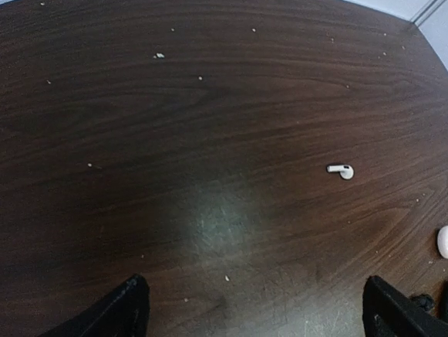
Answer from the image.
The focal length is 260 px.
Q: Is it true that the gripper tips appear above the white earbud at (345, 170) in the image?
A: no
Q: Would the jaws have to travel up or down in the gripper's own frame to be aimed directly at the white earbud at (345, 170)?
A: down
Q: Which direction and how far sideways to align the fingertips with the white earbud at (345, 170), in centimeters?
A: right: 9.9 centimeters
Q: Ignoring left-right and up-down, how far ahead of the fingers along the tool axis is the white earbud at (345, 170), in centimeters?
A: ~18.7 centimeters
